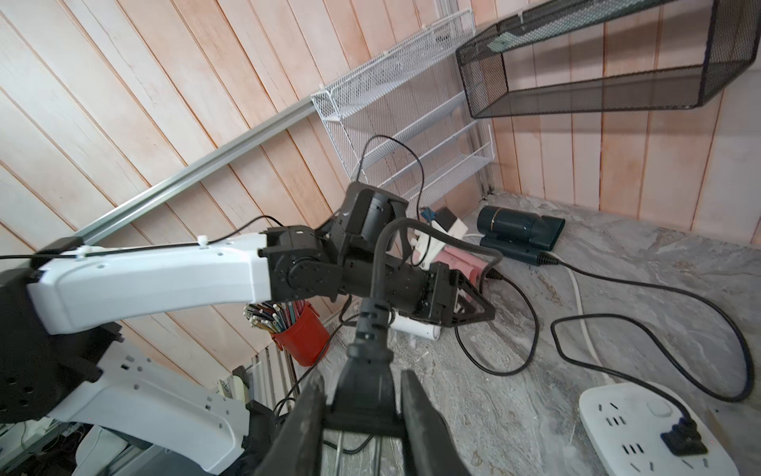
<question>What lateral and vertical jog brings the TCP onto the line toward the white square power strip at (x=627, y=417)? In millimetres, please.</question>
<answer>right: 291 / down: 214</answer>
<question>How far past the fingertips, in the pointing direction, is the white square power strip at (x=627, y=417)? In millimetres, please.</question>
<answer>120</answer>
